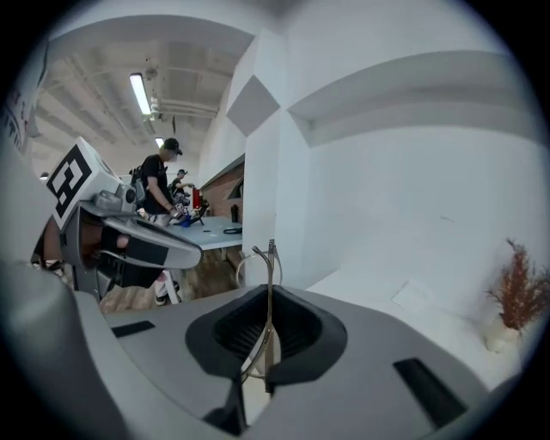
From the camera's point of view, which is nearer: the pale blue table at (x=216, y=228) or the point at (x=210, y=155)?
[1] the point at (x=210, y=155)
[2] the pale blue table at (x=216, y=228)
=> 2
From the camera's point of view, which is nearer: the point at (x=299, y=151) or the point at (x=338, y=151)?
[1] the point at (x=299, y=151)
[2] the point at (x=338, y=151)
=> 2
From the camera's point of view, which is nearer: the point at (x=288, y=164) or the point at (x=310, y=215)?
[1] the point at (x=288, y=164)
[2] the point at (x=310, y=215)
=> 1
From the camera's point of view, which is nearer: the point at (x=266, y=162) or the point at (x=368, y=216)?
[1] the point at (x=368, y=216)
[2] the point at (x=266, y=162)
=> 1
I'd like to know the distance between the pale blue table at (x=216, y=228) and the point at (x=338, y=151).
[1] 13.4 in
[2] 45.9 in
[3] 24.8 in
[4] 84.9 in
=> 2
